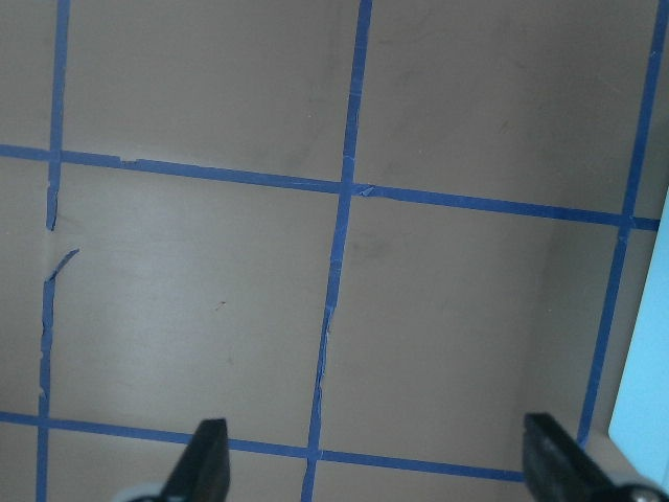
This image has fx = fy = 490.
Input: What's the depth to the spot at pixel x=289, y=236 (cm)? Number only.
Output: 42
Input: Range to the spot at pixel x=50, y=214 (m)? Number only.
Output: 0.42
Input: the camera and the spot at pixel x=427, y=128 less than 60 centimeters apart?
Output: Yes.
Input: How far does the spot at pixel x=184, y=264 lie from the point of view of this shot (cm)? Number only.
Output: 42
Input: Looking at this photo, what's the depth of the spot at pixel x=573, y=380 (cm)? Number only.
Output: 43
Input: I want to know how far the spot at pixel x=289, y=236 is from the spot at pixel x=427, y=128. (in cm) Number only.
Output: 15
